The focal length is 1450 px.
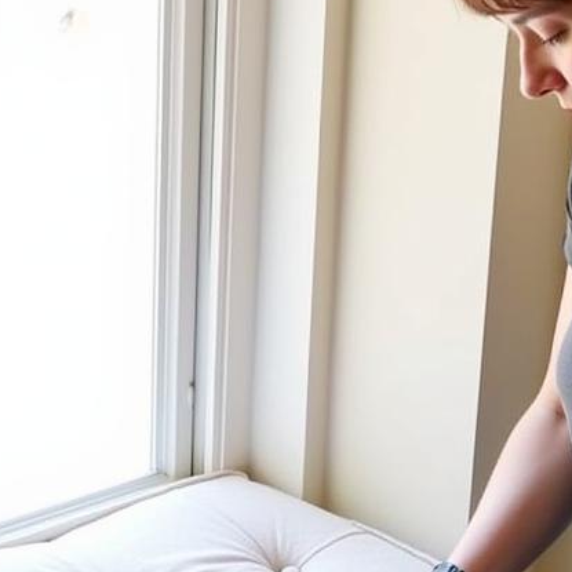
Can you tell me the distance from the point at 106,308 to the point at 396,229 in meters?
0.37

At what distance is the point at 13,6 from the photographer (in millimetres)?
1591

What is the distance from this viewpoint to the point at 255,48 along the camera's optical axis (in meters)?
1.77

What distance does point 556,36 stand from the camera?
1.07 metres

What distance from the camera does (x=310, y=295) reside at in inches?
69.8

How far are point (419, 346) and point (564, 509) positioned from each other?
1.18 ft

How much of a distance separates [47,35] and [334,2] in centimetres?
33

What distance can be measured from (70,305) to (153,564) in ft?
1.11

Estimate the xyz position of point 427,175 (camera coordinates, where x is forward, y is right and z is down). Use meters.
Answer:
(1.68, 0.16, -0.12)

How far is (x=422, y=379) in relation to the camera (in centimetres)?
172

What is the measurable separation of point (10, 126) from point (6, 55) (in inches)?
3.1

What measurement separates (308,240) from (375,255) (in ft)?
0.28

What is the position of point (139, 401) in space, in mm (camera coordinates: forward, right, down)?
(1855, -188, 149)

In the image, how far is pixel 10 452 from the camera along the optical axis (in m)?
1.72

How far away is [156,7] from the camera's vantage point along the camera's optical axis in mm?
1735

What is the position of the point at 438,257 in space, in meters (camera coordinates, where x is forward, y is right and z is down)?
(1.68, 0.17, -0.03)

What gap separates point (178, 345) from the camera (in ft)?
6.03

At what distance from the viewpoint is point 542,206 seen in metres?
1.71
